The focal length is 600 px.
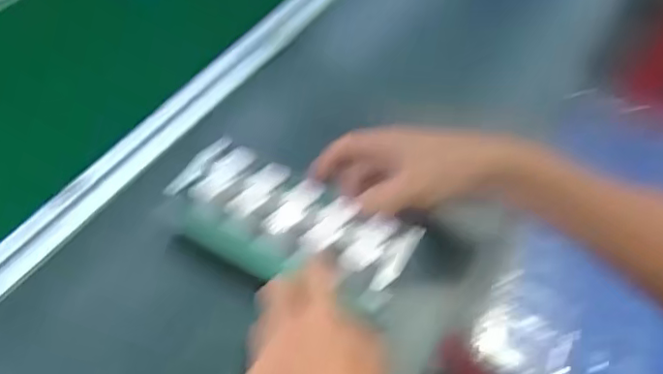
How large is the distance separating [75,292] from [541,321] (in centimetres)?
48.0

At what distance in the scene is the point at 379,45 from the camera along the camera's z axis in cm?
108.1

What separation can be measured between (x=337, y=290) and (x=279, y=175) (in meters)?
0.107

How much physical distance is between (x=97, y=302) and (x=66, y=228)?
0.280 feet

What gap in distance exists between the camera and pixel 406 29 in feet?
3.736

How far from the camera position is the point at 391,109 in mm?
1279

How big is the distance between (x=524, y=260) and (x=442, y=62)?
2.412ft

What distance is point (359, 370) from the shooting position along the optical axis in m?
0.375

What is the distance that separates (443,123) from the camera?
59.10 inches

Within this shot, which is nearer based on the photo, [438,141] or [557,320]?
[438,141]

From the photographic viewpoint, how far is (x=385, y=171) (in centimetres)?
48.6

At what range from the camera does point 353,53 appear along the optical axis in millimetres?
1031

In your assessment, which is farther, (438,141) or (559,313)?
(559,313)

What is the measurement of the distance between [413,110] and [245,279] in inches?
37.32

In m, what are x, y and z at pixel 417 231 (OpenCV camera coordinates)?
(0.065, 0.034, 0.462)

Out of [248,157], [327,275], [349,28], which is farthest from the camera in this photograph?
[349,28]

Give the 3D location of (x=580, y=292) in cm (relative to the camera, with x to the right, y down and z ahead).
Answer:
(27.0, 11.5, 66.3)

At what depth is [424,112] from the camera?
1401 millimetres

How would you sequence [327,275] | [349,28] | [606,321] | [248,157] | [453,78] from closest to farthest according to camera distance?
1. [327,275]
2. [248,157]
3. [606,321]
4. [349,28]
5. [453,78]

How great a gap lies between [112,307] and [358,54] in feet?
2.259

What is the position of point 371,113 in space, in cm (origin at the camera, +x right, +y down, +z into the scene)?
(7.9, -14.6, 123.7)

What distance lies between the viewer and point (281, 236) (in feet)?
1.510

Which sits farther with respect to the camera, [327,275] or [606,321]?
[606,321]
